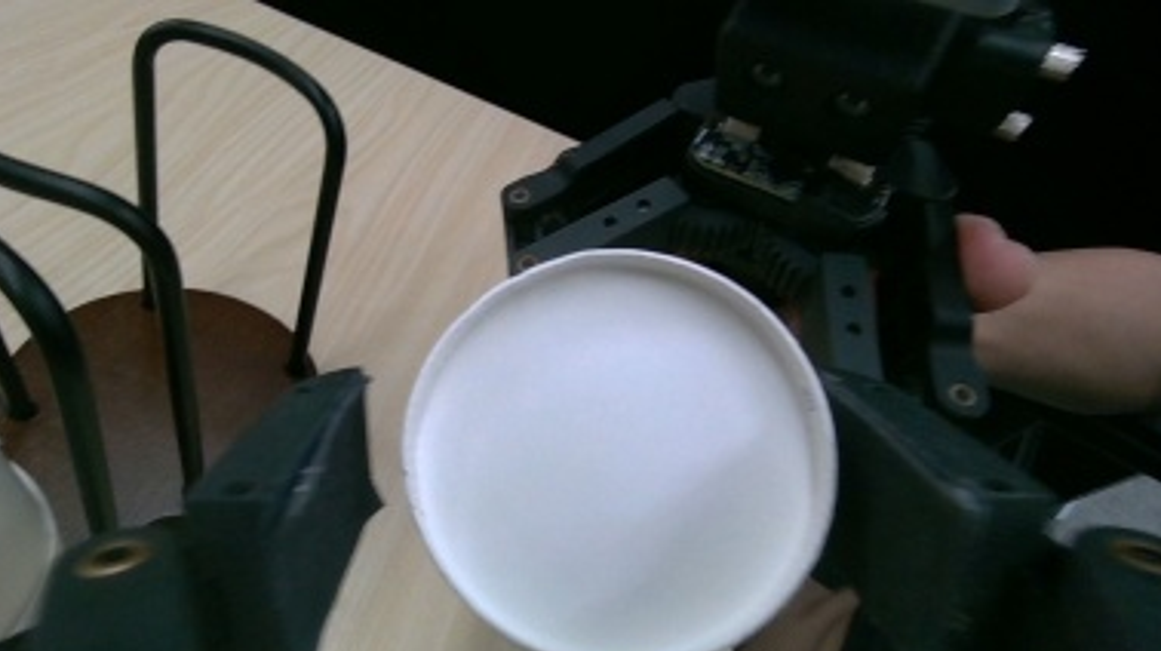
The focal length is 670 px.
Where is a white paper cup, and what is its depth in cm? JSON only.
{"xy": [621, 449], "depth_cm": 8.4}
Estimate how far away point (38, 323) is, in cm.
12.1
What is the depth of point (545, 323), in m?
0.087
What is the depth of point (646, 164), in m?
0.180
